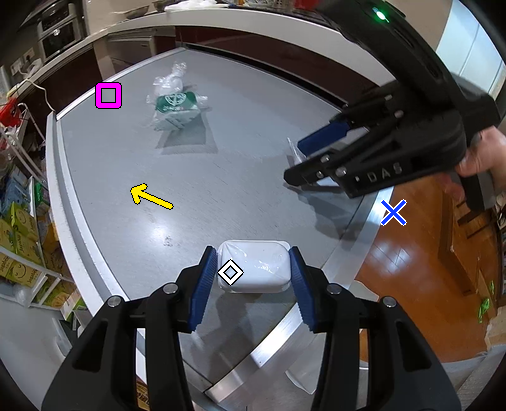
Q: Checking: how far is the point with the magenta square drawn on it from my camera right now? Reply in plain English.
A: Looks like 24.7 centimetres.
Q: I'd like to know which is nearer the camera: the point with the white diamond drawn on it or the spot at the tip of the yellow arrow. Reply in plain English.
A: Closer: the point with the white diamond drawn on it
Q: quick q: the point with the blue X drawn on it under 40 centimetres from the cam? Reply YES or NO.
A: NO
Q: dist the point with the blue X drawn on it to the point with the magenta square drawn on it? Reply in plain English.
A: 149.3 centimetres
